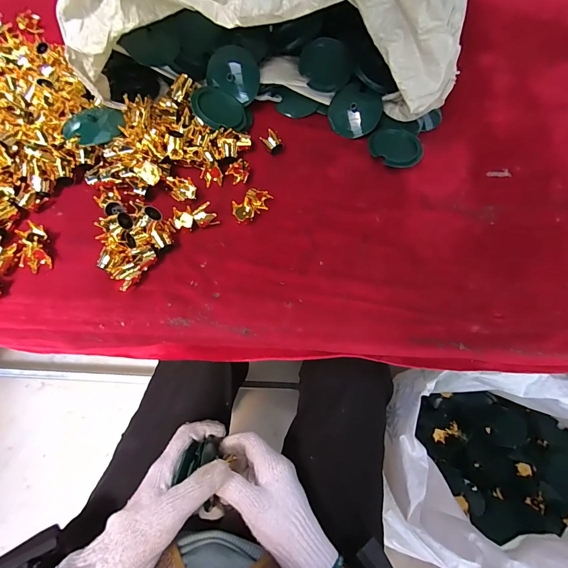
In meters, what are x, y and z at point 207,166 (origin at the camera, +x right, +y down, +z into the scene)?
(-0.101, -0.154, 0.433)

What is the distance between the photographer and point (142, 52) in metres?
0.452

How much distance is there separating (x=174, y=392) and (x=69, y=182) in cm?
30.1

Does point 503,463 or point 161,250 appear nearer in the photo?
point 161,250

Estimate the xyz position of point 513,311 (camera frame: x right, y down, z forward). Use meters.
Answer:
(0.266, 0.032, 0.382)

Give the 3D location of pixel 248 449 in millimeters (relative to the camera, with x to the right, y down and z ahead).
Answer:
(-41, 194, 387)

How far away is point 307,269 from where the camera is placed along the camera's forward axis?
39.5 cm

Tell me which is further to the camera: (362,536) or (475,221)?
(475,221)

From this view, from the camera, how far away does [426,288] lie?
38.6 centimetres

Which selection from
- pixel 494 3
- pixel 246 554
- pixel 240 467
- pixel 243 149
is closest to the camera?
pixel 246 554

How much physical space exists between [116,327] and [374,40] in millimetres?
454

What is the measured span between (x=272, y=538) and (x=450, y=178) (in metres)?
0.485

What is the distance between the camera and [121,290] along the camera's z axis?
37.4 centimetres

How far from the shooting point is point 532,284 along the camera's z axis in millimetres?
399

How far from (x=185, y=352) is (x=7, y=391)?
37.30 inches

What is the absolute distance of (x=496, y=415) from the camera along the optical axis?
0.660m

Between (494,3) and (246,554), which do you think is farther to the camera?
(494,3)

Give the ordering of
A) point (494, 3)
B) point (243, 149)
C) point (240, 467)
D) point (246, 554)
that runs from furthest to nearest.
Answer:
point (494, 3)
point (243, 149)
point (240, 467)
point (246, 554)

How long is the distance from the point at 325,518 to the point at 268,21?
22.07 inches

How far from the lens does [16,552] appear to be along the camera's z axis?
0.987 feet

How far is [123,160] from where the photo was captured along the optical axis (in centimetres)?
41.6

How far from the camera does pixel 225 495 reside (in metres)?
0.346

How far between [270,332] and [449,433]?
0.542 m
